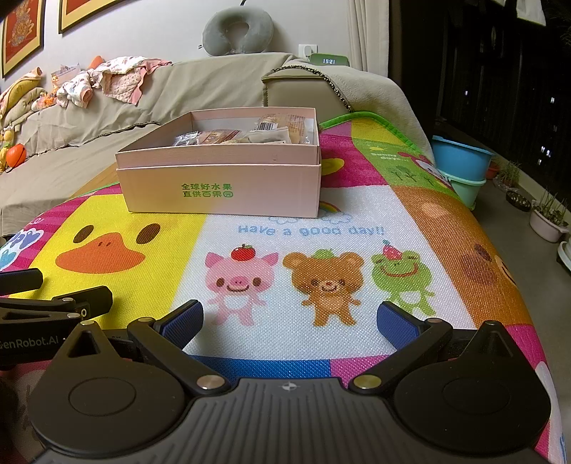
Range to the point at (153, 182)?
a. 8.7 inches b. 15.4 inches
a
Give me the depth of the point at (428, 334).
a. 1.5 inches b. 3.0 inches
b
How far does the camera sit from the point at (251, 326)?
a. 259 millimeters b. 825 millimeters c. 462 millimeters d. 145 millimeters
d
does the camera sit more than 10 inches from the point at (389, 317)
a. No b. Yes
a
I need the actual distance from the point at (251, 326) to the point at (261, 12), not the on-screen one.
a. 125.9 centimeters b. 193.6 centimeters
a
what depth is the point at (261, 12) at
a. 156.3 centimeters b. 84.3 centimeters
b
